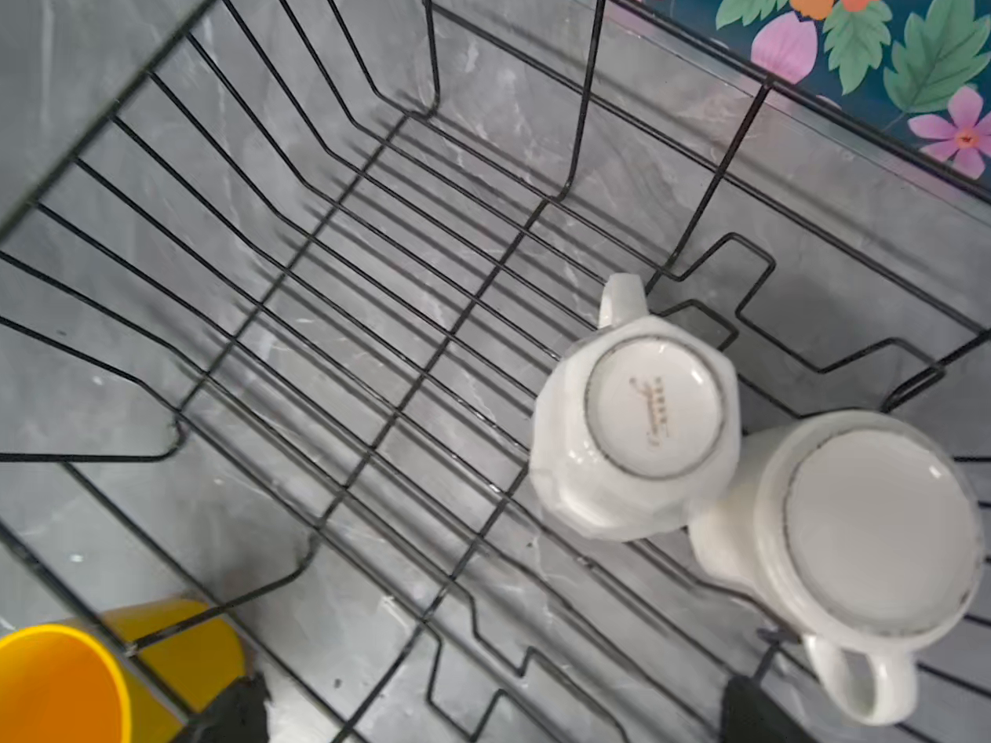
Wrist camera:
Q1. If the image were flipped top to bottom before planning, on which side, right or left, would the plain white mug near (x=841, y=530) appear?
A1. Right

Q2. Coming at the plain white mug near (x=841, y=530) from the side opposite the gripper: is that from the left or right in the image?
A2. Right

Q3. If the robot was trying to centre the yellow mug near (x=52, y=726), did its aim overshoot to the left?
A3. No

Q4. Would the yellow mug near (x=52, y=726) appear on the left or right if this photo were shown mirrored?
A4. Right

